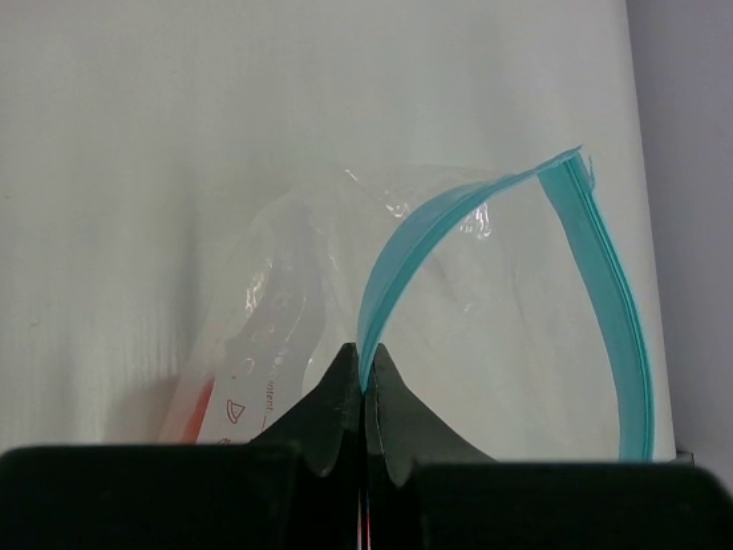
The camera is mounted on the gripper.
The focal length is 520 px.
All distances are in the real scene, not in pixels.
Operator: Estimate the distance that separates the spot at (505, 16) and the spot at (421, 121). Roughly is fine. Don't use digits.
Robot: nineteen centimetres
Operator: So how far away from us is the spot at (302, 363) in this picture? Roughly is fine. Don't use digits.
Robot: twenty-eight centimetres
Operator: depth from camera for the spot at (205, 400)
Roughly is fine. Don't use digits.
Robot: twenty-four centimetres
